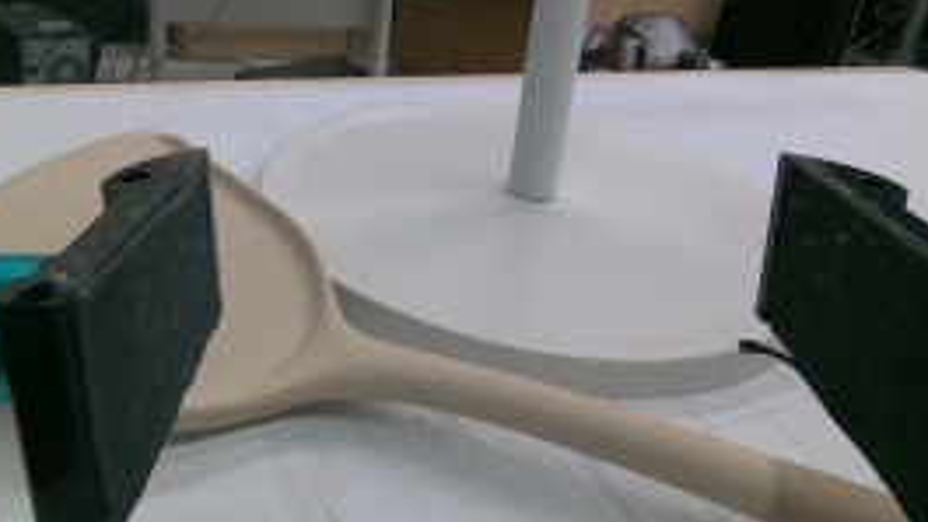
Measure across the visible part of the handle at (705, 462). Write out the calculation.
True span ≈ 1.3 cm
Edges: (694, 496), (713, 440)
Span in the image = √((713 - 694)² + (496 - 440)²) = 59 px
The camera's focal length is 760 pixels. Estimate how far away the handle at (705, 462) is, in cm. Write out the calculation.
Distance from the camera = focal length × true span / span in the image = 760 × 1.3 / 59 = 16.7 cm
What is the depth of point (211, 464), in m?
0.172
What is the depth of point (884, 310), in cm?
8.0
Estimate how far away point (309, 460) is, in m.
0.176
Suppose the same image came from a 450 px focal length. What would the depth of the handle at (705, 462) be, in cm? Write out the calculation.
Distance from the camera = focal length × true span / span in the image = 450 × 1.3 / 59 = 9.9 cm
